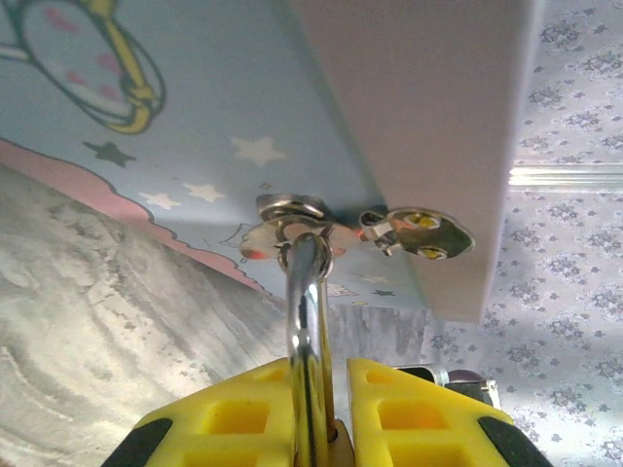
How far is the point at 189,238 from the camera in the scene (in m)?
0.095

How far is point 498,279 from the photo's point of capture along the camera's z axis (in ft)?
2.383

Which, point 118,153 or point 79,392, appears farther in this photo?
point 79,392

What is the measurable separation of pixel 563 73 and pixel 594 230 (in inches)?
12.14

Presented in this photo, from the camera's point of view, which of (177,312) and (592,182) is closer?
(177,312)

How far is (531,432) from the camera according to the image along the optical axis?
0.601 m

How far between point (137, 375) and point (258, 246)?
4.9cm

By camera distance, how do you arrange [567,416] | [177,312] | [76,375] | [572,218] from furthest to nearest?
[572,218] → [567,416] → [177,312] → [76,375]

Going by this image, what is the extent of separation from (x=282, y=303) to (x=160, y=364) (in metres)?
0.070

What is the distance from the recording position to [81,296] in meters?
0.084

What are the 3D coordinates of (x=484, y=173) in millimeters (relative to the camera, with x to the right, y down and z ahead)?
(23, -8, 52)

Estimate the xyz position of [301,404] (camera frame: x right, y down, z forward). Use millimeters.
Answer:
(-3, 29, 64)

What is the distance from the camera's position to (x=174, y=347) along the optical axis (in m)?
0.111

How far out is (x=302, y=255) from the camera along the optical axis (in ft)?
0.225

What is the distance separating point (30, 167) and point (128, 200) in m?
0.017

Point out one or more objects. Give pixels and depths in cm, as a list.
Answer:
- pastel-blue printed tin [194,98]: 4.9 cm

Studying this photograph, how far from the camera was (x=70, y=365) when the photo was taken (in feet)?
0.271

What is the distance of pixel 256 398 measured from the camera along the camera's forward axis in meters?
0.071
